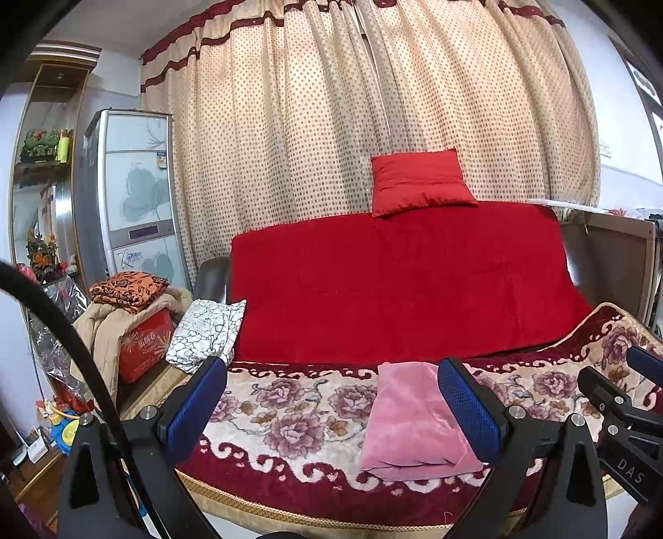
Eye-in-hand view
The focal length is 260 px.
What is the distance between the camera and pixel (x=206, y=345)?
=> 0.768 m.
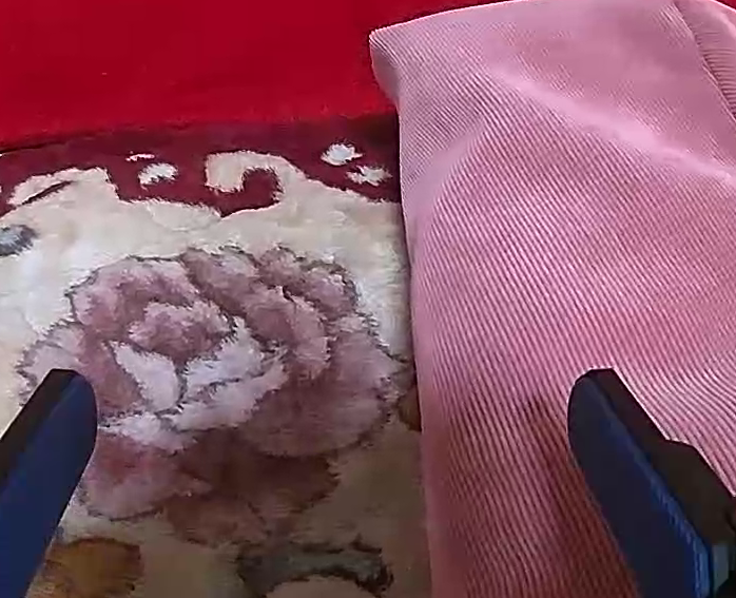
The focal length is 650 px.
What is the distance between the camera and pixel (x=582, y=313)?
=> 0.152 m.
